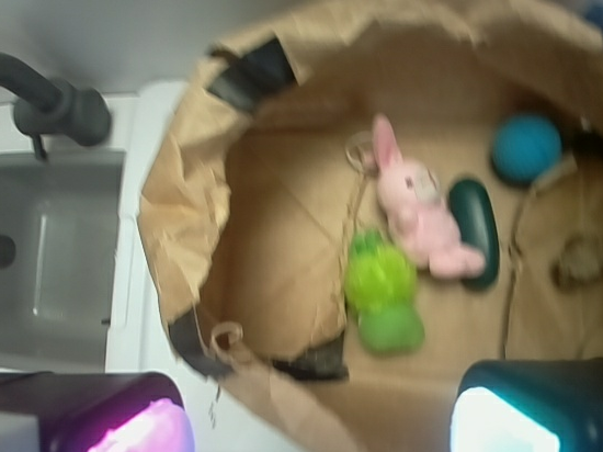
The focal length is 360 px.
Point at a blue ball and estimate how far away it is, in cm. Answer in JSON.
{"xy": [524, 149], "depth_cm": 20.8}
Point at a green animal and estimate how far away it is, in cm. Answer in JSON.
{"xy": [383, 300], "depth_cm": 20.3}
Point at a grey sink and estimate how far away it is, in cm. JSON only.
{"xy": [42, 264], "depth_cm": 34.5}
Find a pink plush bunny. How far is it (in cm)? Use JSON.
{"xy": [420, 210], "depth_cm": 20.2}
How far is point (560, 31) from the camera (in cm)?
15.0
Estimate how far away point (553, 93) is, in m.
0.182
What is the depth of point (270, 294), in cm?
24.2
